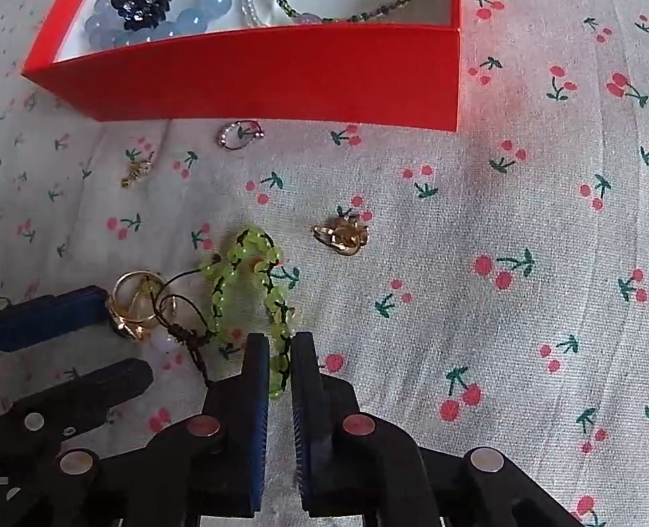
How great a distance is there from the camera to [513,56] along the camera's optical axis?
5.20 inches

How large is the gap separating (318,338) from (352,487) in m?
0.069

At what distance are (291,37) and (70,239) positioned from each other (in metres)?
0.146

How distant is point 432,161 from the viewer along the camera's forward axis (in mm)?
135

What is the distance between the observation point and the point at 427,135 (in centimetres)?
13.8

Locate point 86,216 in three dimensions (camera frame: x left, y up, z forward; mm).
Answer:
(113, 21, 173)

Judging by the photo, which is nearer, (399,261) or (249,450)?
(249,450)

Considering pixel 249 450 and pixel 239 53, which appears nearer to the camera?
pixel 249 450

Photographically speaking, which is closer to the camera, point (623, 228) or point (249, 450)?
point (249, 450)

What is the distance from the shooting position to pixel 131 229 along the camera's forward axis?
166 millimetres

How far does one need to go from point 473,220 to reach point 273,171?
0.242 ft

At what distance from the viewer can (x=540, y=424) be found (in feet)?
0.361

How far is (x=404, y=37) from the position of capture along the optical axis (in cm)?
9.1

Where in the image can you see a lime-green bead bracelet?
[259, 298]

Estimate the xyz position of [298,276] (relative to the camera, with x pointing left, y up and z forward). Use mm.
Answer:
(9, -5, 142)

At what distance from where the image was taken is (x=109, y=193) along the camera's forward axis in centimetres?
17.2

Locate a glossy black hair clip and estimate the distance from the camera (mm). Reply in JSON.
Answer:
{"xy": [142, 3], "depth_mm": 129}

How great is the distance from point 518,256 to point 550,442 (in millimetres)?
60

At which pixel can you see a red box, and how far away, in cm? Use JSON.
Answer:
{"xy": [279, 84], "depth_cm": 12.7}

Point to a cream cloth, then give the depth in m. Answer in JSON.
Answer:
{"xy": [581, 171], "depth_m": 0.117}

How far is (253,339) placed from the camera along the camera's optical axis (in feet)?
0.375
